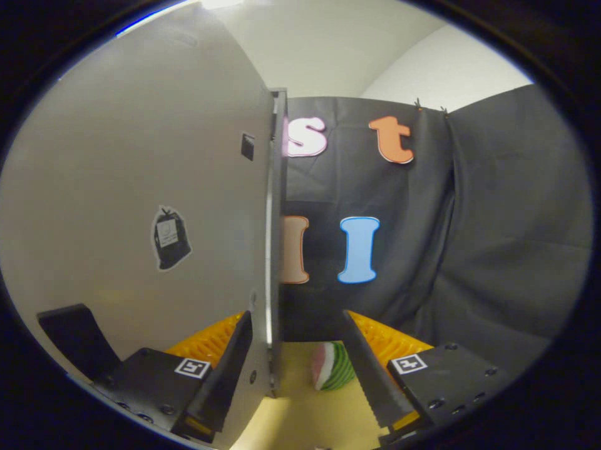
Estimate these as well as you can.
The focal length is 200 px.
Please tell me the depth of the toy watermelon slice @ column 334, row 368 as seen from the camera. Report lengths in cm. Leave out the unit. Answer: 50.3
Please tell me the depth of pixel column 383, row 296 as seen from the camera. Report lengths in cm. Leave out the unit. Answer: 78.8
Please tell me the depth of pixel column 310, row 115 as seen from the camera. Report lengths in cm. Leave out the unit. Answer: 81.7
